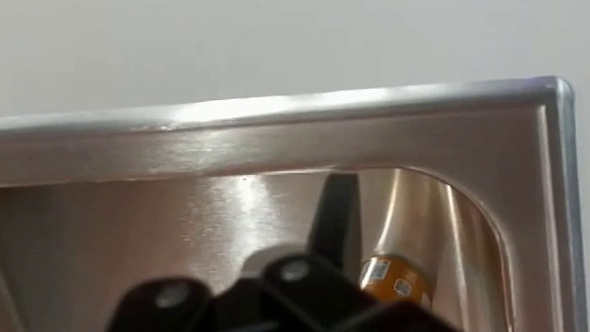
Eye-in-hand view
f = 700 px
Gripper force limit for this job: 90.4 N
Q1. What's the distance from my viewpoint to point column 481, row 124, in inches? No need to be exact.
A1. 11 inches

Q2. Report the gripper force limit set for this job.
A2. 90.4 N

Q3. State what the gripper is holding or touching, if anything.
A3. The gripper doesn't appear to be holding anything.

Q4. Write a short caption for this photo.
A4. A black gripper reaches over a metal sink with an orange-labelled object in its corner.

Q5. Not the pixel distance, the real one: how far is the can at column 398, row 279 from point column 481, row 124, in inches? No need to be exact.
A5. 3 inches

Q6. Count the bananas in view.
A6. None

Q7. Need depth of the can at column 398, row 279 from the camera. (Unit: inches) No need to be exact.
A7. 12 inches

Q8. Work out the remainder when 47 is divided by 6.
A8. 5

